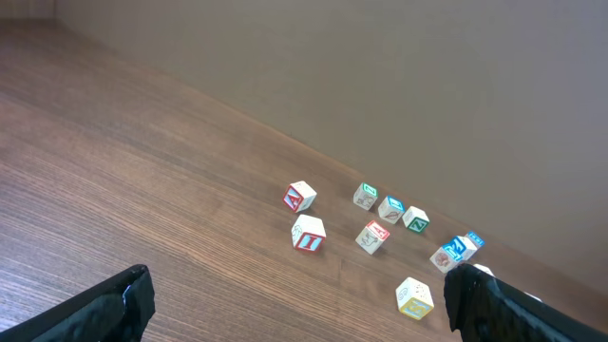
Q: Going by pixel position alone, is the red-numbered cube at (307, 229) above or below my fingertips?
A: In the photo, the red-numbered cube at (307, 229) is above the fingertips.
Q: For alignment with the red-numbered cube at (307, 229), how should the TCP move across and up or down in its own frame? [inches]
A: Move the gripper 0.1 inches right and 5.7 inches down.
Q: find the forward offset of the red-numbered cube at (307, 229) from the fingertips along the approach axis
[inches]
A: Roughly 8.6 inches.
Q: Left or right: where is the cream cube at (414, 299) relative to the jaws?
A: The cream cube at (414, 299)? right.
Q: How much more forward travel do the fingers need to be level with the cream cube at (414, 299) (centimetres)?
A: 17.7 centimetres or so.
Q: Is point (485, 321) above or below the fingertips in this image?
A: Point (485, 321) appears below the fingertips in the image.
